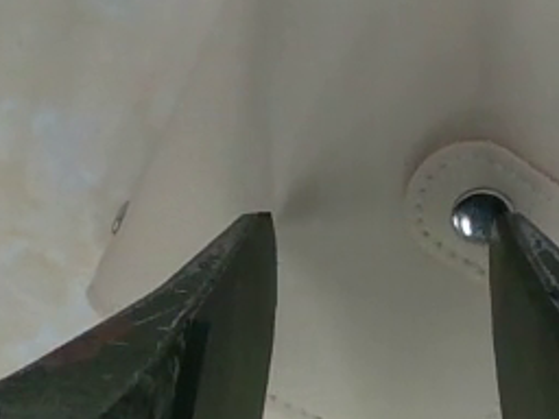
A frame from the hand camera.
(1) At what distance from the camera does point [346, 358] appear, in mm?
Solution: The depth is 181 mm.
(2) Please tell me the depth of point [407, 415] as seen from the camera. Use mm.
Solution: Close to 183 mm.
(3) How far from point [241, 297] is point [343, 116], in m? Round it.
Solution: About 0.06 m, straight-line.
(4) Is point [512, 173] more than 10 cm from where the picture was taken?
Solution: Yes.
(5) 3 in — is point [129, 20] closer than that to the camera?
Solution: No.
